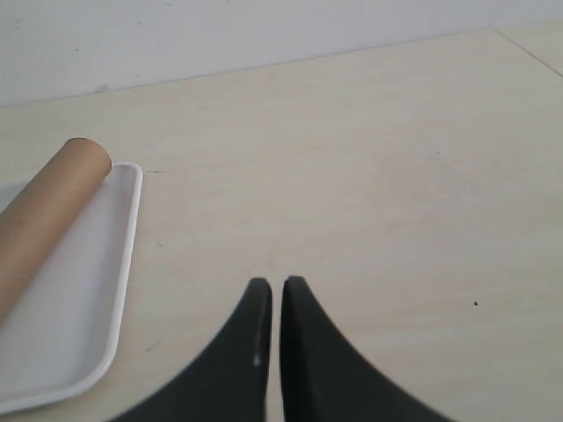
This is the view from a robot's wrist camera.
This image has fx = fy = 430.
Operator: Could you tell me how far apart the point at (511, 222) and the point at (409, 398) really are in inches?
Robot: 12.7 inches
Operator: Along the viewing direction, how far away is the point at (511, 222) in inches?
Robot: 13.6 inches
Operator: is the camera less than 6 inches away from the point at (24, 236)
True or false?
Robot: false
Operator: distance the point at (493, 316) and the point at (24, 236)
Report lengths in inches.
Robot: 13.9 inches
